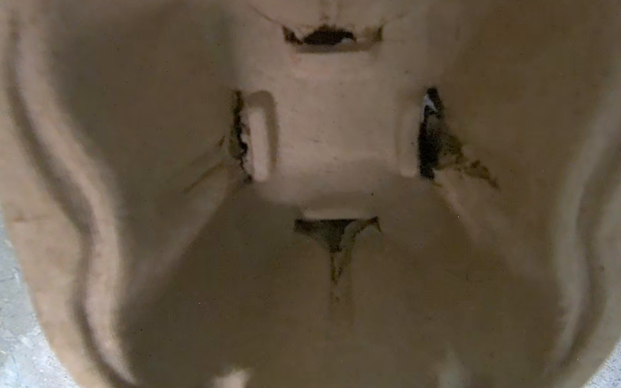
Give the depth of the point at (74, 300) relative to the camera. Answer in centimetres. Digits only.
8.2

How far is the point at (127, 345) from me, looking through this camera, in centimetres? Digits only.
8.8

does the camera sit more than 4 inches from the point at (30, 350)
yep

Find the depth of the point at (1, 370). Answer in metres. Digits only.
0.192

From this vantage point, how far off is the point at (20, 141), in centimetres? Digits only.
6.8

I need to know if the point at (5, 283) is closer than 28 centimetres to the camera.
yep

